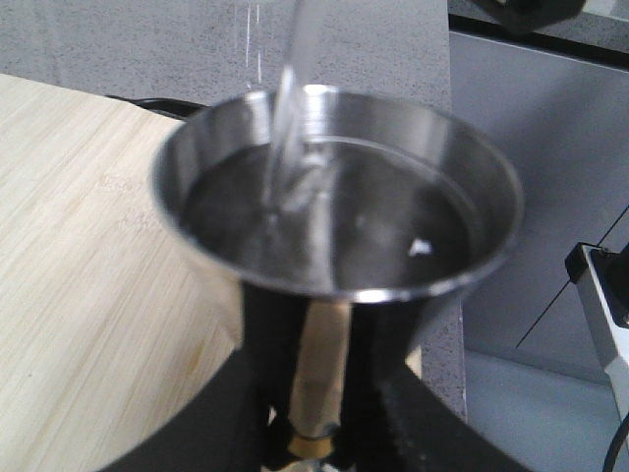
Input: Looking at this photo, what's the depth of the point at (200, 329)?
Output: 18.5 centimetres
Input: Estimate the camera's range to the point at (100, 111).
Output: 27.7 centimetres
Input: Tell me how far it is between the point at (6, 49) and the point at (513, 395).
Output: 116.1 centimetres
